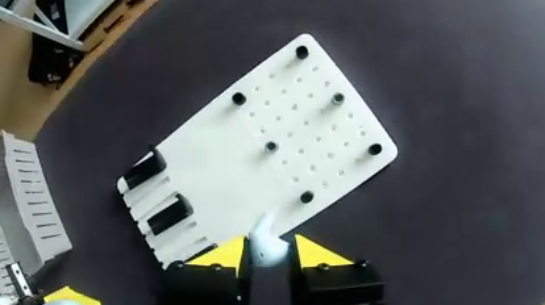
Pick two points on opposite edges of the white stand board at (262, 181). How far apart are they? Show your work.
True span: about 15.8 cm
Edge pixels: (207, 106), (295, 227)
Apparent span = sqrt((295 - 207)^2 + (227 - 106)^2) = 150 px
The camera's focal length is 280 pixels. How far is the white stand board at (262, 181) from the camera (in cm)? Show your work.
Depth = focal length * true span / apparent span = 280 * 15.8 / 150 = 29.5 cm
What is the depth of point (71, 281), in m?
0.34
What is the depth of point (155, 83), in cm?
31.9
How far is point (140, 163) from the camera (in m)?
0.28
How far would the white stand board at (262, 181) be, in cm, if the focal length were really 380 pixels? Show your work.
Depth = focal length * true span / apparent span = 380 * 15.8 / 150 = 40.0 cm
